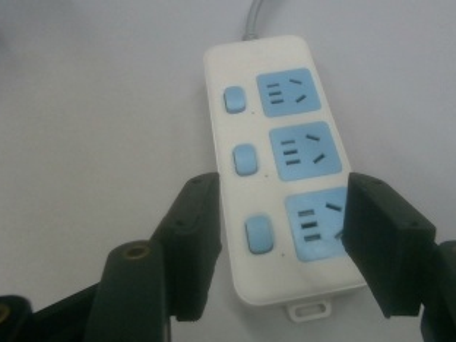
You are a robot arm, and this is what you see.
Find the true width of the small blue switch at x=259, y=230. No need to be exact.
=> 12 millimeters
From where this photo was taken, how far away is the small blue switch at x=259, y=230? No need to be exact.
=> 155 millimeters
Length of the small blue switch at x=259, y=230 (longest side)? No need to be exact.
=> 18 millimeters
How much is the distance from the white power strip at x=282, y=161 to the small blue switch at x=259, y=230? No need to be exact.
=> 41 millimeters
From where this photo was taken, how far away is the white power strip? No need to be exact.
=> 173 millimeters
